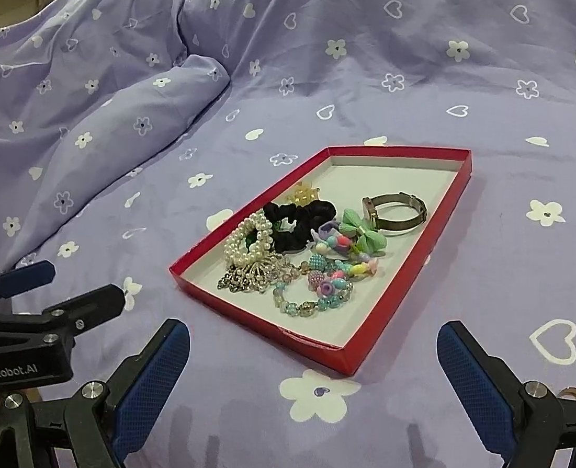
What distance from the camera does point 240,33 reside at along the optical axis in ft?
2.28

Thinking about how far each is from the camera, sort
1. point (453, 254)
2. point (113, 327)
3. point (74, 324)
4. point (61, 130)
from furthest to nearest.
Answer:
point (61, 130), point (113, 327), point (453, 254), point (74, 324)

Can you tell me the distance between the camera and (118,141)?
0.62 metres

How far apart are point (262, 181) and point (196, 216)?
0.344 feet

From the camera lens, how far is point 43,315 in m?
0.12

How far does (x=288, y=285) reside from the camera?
0.902 ft

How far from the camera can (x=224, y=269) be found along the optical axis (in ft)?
1.07

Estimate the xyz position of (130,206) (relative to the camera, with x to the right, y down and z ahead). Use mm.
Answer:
(-280, -47, 520)

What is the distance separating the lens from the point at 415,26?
1.526 feet

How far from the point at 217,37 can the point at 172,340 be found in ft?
2.89

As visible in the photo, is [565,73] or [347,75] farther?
[347,75]

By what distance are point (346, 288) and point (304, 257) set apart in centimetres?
7.5

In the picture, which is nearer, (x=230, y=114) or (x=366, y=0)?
(x=366, y=0)

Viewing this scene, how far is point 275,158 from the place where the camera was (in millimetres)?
498

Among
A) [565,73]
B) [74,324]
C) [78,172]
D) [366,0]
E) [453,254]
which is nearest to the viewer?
[74,324]

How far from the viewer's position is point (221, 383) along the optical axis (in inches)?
7.36

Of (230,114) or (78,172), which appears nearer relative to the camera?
(78,172)

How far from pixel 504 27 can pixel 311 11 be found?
0.39m

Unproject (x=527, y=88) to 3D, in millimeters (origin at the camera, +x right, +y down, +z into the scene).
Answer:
(393, -245, 385)

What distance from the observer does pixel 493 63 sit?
41.8 cm

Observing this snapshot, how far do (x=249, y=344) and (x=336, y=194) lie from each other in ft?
0.75

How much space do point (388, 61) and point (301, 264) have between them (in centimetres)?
45.9

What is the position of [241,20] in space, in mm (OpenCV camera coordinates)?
(-124, -531, 670)
